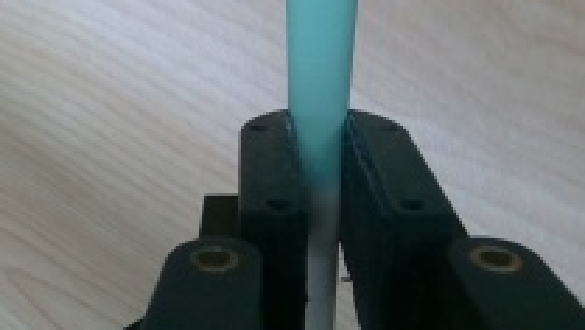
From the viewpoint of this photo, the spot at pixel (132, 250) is 0.23 metres away.
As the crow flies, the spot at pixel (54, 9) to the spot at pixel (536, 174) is 0.19 metres.
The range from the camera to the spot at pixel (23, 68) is 0.23 metres.
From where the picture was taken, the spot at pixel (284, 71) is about 0.23 metres away.
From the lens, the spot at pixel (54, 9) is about 0.23 metres away.
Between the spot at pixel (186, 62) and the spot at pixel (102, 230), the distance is 0.07 metres.
